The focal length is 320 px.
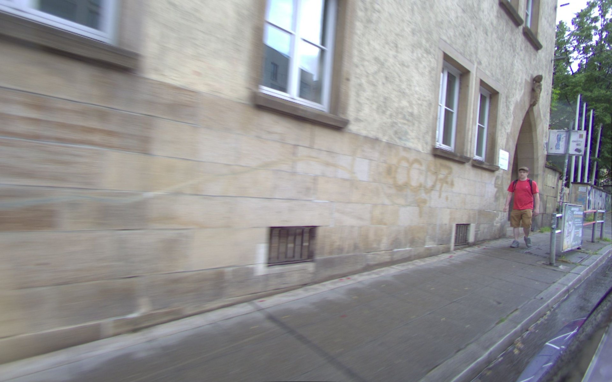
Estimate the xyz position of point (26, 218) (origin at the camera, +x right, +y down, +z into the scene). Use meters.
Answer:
(-1.90, 0.20, 2.19)

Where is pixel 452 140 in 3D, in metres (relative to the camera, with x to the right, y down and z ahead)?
(3.19, -0.95, 6.68)

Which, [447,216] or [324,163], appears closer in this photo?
[324,163]

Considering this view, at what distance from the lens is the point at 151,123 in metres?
2.68

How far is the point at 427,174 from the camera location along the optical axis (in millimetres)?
5633

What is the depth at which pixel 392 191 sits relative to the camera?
16.3ft

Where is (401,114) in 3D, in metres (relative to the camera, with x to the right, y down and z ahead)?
(1.59, -1.12, 5.04)

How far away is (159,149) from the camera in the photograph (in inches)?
107

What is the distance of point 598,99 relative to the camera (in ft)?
66.3

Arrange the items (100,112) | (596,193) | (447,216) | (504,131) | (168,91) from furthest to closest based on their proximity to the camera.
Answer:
1. (596,193)
2. (504,131)
3. (447,216)
4. (168,91)
5. (100,112)

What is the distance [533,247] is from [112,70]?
8.32 m

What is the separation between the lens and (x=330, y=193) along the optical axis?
4.10 meters

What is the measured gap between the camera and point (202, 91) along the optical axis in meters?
2.95

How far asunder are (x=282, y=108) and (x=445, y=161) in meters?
3.91

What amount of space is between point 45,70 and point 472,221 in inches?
292

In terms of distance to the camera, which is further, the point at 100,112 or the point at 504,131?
the point at 504,131

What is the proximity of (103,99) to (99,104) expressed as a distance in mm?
43

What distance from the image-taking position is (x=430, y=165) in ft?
18.6

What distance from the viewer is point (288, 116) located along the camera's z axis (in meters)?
3.61

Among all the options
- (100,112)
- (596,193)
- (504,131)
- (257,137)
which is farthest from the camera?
(596,193)

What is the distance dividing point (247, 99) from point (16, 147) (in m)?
1.88

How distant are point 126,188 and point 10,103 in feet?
2.88

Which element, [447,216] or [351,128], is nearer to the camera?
[351,128]
